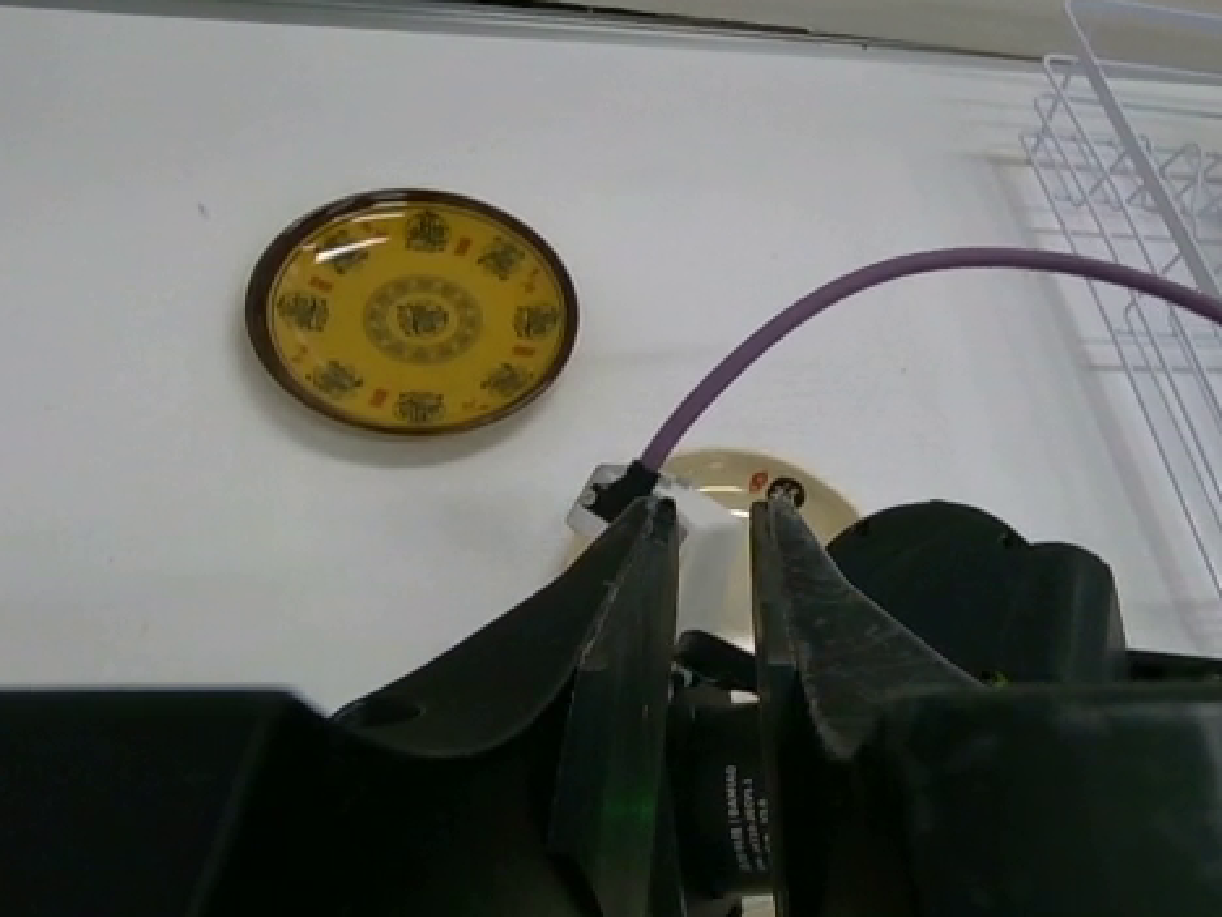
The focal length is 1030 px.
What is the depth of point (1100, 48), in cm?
81.8
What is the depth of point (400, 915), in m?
0.049
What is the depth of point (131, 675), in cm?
35.9
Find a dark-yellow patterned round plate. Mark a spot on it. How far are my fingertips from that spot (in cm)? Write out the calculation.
Where the fingertips would meet: at (709, 516), depth ≈ 14.9 cm
Dark-yellow patterned round plate: at (408, 309), depth ≈ 47.2 cm
Forward = object depth - fingertip depth = 47.2 - 14.9 = 32.3 cm
Right of the fingertips ≈ -15.2 cm
Down from the fingertips ≈ -6.0 cm
Total distance = sqrt(forward^2 + right^2 + down^2) = sqrt(32.3^2 + (-15.2)^2 + (-6.0)^2) = 36.2 cm
